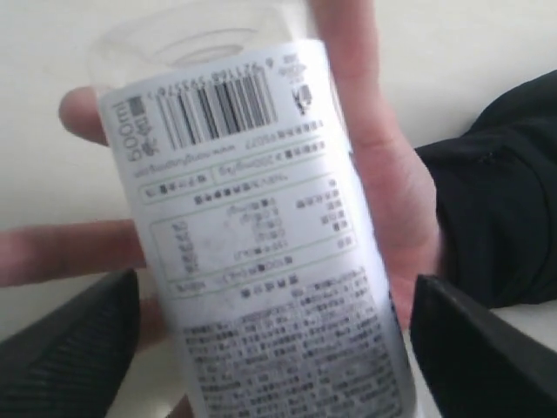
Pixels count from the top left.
Align with the black sleeve: left or right?

Right, judging by the image.

the depth at the black sleeve? Round it.

That's 8 inches.

